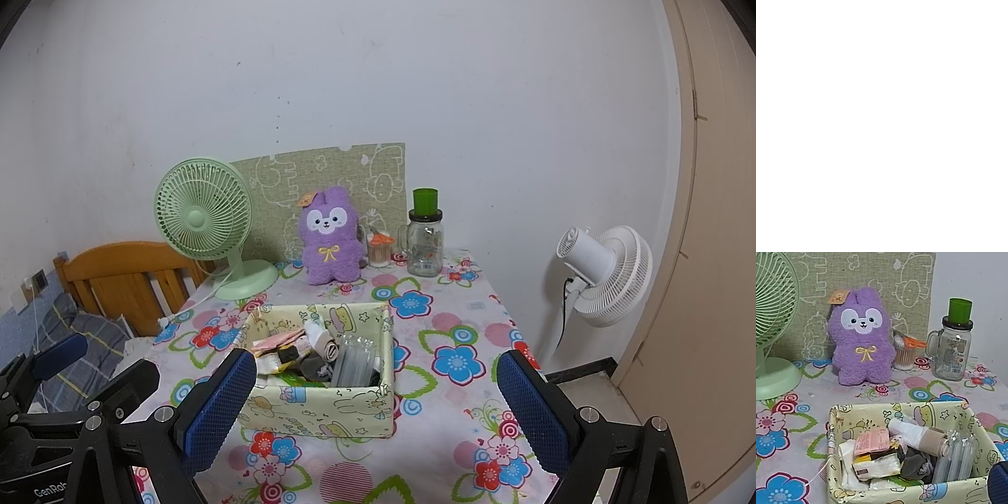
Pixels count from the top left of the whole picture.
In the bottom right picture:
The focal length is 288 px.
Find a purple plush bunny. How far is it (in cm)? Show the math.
Position in the image: (862, 340)
Endpoints: (854, 289), (867, 382)
Size in the image = sqrt((867 - 854)**2 + (382 - 289)**2) = 94 px
Real size ~ 21.7 cm
Distance from the camera = focal length * real size / size in the image = 288 * 21.7 / 94 = 66.5 cm
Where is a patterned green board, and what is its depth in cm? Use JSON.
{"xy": [863, 280], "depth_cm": 66.4}
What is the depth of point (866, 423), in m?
0.392
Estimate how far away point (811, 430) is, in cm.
48.5
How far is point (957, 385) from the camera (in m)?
0.637
